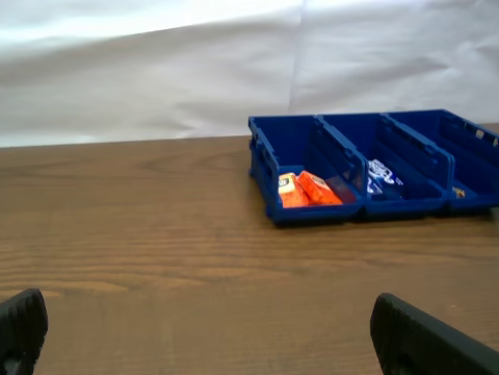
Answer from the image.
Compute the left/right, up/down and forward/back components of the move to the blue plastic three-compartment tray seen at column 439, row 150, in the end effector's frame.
Right 24.7 centimeters, down 5.5 centimeters and forward 30.0 centimeters
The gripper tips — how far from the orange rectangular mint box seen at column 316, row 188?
Approx. 32.5 centimeters
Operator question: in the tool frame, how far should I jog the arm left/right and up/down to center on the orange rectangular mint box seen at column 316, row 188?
Right 11.5 centimeters and down 10.0 centimeters
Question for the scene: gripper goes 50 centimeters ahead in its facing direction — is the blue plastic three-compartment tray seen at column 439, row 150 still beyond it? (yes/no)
No
